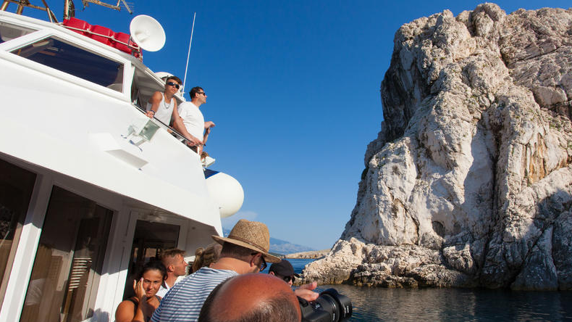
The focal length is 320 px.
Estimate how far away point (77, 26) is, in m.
4.293
